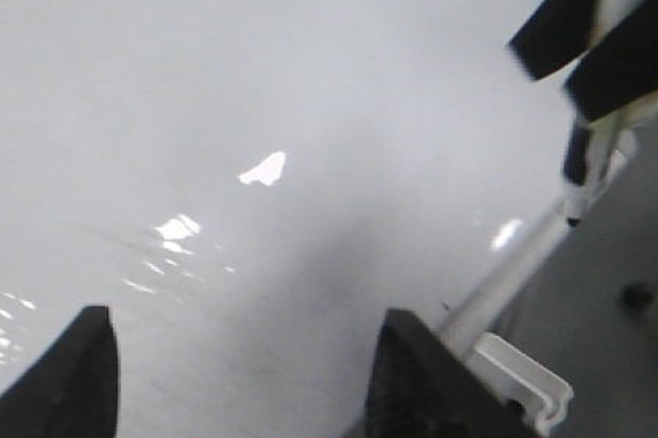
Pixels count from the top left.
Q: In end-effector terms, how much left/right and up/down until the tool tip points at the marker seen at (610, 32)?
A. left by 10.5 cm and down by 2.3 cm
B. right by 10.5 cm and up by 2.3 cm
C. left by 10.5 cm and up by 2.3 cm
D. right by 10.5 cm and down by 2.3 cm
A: B
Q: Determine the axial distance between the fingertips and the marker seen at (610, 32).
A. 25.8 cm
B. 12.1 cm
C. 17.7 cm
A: B
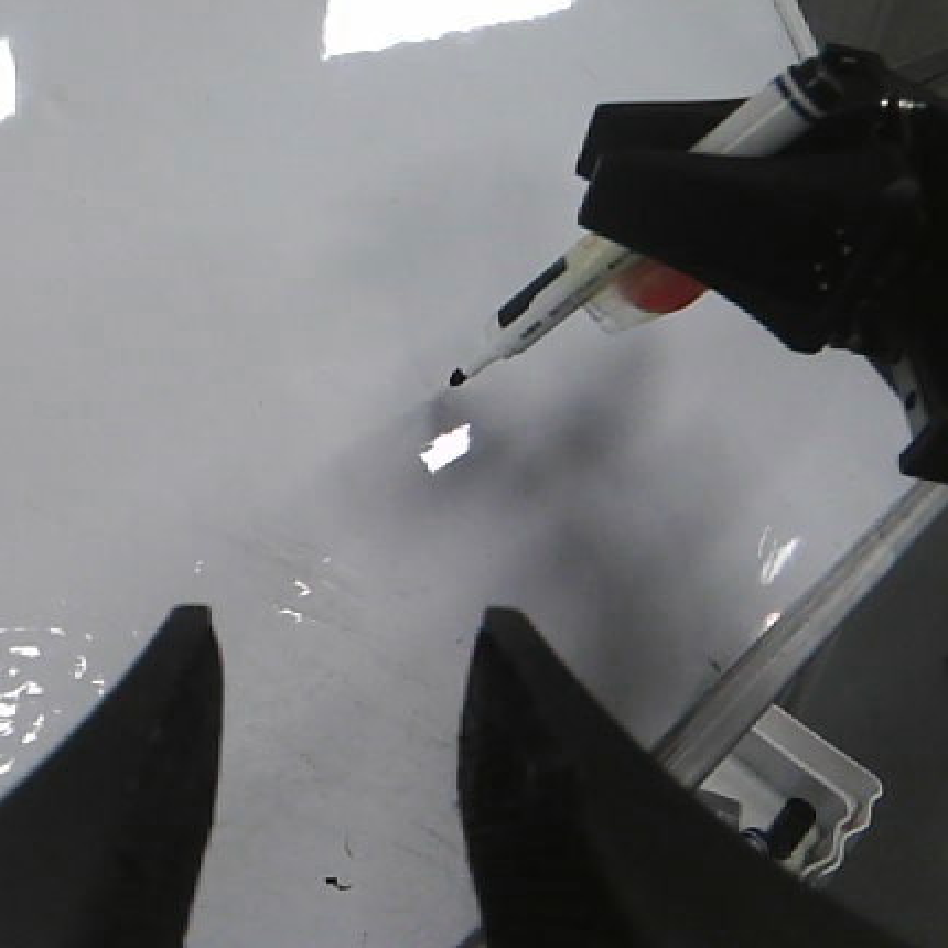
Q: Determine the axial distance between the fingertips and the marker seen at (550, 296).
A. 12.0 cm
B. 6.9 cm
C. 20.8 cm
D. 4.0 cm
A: C
